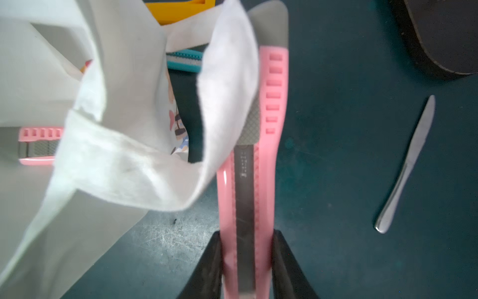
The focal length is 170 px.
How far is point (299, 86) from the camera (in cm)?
23.6
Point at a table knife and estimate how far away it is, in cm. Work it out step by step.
Pixel: (406, 165)
Edges: (379, 232), (435, 100)
Apparent size = √((435 - 379)² + (232 - 100)²) = 143 px
Physical size ≈ 18.9 cm
Depth = focal length × physical size / apparent size = 170 × 18.9 / 143 = 22.5 cm
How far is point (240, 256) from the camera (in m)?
0.081
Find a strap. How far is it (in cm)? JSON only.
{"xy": [129, 165], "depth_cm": 5.7}
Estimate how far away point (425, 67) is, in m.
0.231
